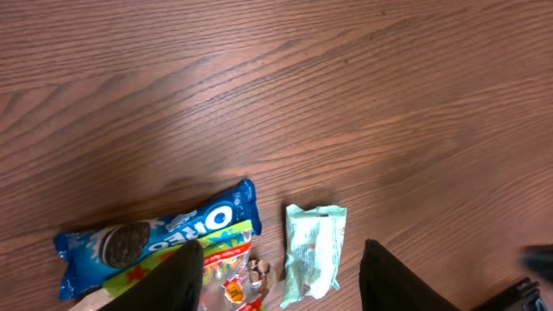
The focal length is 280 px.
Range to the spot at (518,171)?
The depth is 18.8 inches.
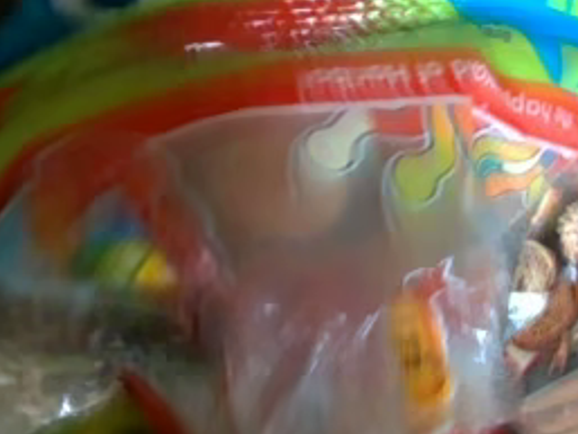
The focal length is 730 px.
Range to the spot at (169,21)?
The depth is 4.0 inches.
